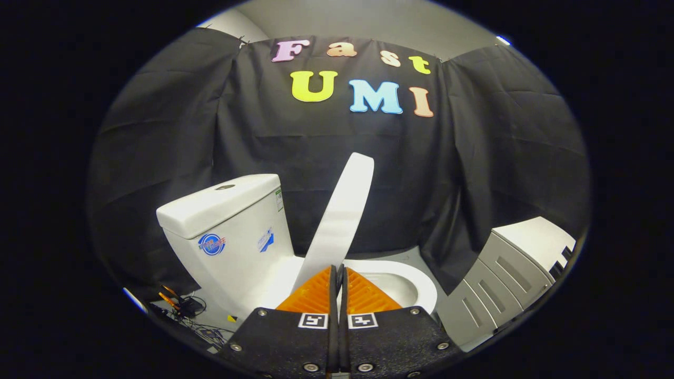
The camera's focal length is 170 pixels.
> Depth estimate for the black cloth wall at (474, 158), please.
90.3 centimeters
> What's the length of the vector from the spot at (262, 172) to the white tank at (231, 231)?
88.5 centimeters
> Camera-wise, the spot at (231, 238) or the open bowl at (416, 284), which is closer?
the spot at (231, 238)
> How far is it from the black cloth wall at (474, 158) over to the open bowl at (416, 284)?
103.3 centimeters
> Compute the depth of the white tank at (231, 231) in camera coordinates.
27.6 centimeters
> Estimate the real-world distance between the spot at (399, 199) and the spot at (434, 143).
56.4 centimeters
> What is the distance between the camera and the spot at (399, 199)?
122.6 centimeters
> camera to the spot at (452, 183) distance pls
113.2 centimeters
